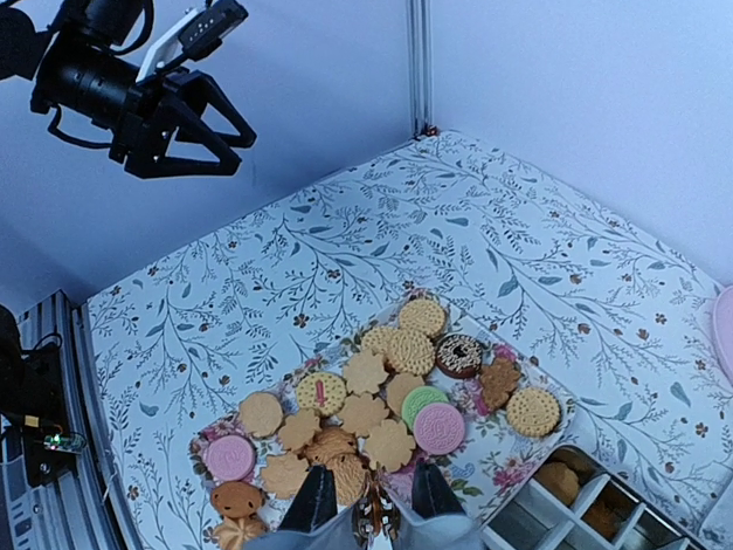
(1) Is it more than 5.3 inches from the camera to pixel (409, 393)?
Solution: Yes.
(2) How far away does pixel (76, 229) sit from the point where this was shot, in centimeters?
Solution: 48.1 centimeters.
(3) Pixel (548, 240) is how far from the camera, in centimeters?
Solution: 47.9 centimeters.
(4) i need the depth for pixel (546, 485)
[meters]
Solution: 0.258 meters.
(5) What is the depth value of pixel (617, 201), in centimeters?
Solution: 50.7 centimeters.
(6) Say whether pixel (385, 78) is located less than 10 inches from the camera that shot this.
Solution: No.
